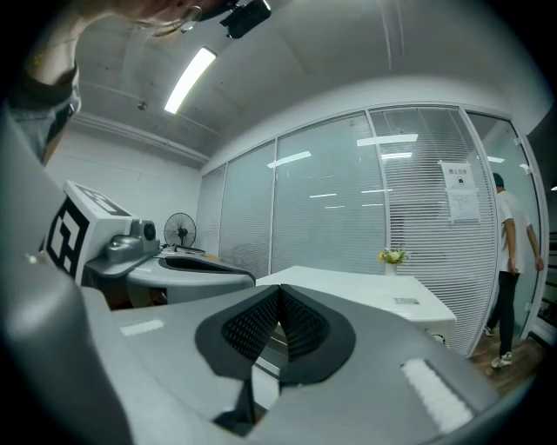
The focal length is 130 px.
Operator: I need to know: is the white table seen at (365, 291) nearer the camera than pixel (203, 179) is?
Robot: yep
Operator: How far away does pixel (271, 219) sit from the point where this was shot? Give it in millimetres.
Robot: 1460 millimetres
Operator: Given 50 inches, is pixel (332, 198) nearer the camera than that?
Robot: yep
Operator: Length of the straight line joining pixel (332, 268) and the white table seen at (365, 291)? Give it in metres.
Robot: 0.873 metres
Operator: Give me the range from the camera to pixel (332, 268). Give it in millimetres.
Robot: 1039 millimetres
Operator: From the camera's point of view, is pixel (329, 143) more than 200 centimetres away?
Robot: nope
